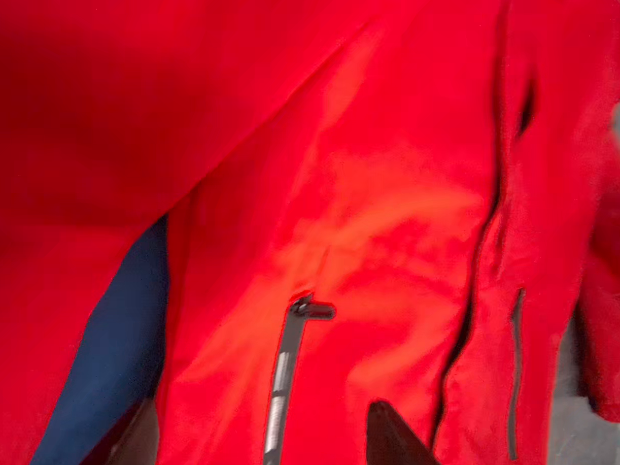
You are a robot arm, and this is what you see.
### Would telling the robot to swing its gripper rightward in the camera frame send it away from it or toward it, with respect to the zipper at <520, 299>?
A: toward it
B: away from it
A: toward it

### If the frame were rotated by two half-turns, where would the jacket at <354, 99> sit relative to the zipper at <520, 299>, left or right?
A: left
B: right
A: left

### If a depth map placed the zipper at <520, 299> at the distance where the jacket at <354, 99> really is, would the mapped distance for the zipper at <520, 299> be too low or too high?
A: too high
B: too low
B: too low

